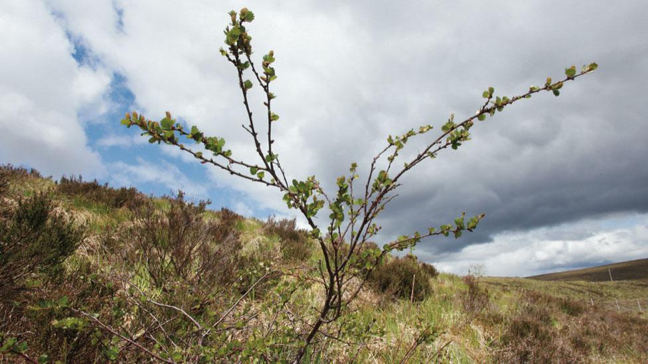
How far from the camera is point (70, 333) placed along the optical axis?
2070mm

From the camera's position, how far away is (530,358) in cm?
395

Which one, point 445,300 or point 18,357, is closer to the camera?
point 18,357

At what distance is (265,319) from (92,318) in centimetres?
190

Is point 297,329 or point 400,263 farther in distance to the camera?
point 400,263

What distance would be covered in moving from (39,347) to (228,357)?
119cm

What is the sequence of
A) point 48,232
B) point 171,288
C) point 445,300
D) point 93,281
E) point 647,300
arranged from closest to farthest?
point 93,281 < point 171,288 < point 48,232 < point 445,300 < point 647,300

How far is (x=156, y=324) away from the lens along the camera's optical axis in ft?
8.27

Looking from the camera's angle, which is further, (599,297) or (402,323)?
(599,297)

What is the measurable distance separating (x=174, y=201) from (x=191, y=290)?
2.81 meters

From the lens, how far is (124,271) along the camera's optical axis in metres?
3.57

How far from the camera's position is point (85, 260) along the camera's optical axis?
404 cm

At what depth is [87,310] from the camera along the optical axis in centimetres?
226

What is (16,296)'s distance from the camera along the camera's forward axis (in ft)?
7.88

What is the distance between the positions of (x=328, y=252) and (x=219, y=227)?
5.55 m

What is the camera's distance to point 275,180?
1521 mm

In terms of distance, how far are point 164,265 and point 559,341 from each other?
5794 millimetres

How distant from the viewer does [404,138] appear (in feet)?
6.23

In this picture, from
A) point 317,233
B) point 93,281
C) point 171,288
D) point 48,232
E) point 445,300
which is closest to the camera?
point 317,233

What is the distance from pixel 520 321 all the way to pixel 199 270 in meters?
4.96

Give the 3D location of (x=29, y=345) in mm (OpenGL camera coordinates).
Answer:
(-1940, -1076, -2047)

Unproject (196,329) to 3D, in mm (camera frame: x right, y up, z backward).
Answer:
(-899, -1042, -2186)

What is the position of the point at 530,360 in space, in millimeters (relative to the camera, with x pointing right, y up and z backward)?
(2615, -2258, -3928)
